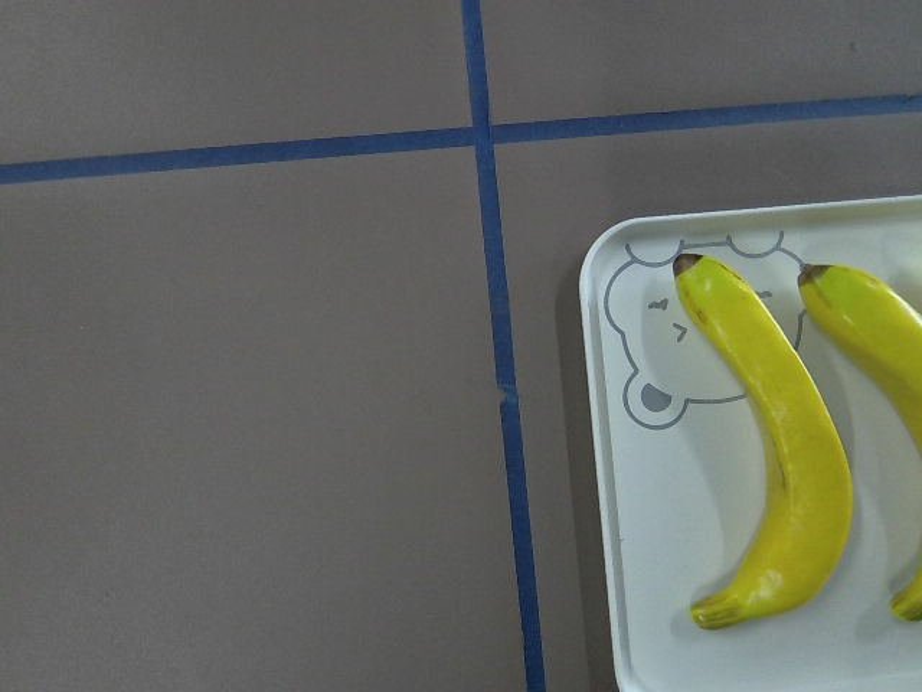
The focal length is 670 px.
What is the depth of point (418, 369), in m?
0.349
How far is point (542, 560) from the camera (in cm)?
35.3
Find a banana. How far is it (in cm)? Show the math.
Location: (795, 551)
Opposite edges: (758, 298), (774, 615)
Apparent span = sqrt((774 - 758)**2 + (615 - 298)**2) = 317 px
True span ~ 16.2 cm
Depth = focal length * true span / apparent span = 670 * 16.2 / 317 = 34.2 cm
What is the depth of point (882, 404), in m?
0.366
